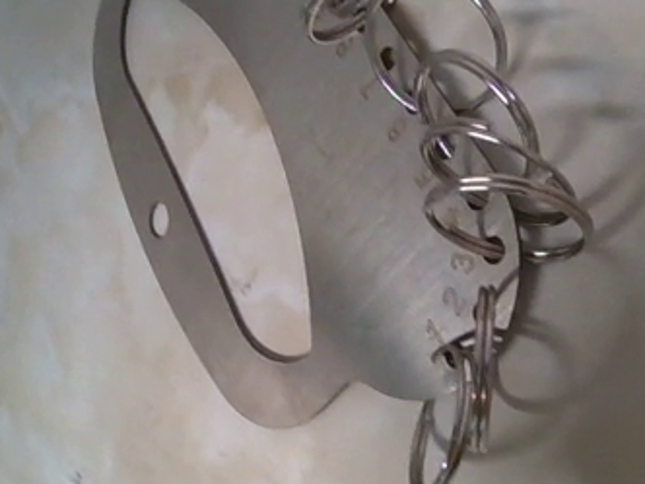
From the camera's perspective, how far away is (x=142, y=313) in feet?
0.605

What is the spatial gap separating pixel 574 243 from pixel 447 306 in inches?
0.95

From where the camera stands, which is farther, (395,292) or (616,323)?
(395,292)

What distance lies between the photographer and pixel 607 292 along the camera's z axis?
0.100m

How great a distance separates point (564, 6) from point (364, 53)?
3.8cm

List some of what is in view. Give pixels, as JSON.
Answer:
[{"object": "keyring", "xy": [331, 179]}]

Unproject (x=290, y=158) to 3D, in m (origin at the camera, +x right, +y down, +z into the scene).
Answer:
(-0.006, -0.016, 0.148)

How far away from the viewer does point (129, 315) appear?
18.8 centimetres

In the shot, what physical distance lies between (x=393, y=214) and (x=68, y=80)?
0.123 metres

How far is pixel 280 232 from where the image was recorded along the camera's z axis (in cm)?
15.1

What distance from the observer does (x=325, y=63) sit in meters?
0.141

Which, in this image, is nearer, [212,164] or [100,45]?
[212,164]

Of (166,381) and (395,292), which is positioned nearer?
(395,292)

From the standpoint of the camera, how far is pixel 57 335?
8.42 inches

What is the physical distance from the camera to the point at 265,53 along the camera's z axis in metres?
0.154

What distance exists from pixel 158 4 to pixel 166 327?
0.075 m

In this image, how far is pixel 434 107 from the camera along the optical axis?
0.402 feet

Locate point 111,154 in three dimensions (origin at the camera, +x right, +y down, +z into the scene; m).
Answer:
(-0.051, -0.021, 0.198)
